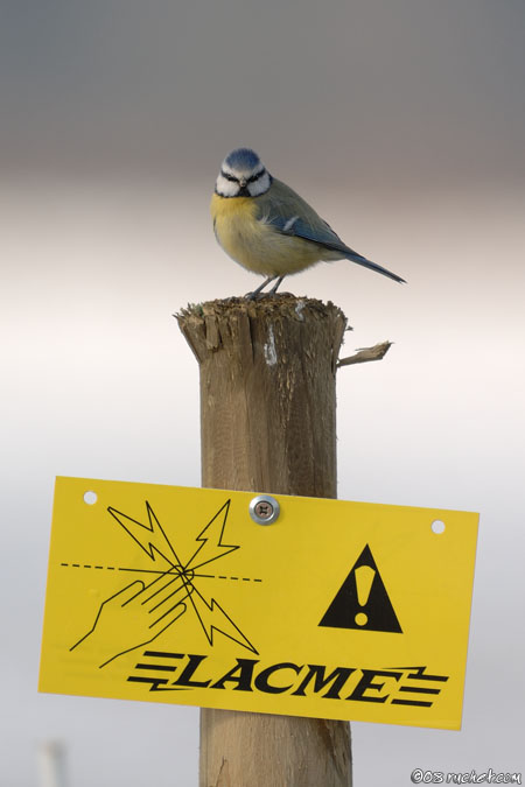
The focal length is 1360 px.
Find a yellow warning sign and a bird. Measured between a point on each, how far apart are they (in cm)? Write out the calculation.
Yellow warning sign: pixel (257, 601), depth ≈ 54.7 cm
Bird: pixel (271, 225), depth ≈ 74.8 cm
Offset across the image ≈ 17.6 cm
Depth offset = 74.8 − 54.7 = 20.1 cm
Straight-line distance = √(offset across the image² + depth offset²) = √(17.6² + 20.1²) = 26.7 cm
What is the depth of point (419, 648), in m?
0.549
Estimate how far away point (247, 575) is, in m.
0.549
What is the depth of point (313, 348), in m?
0.554
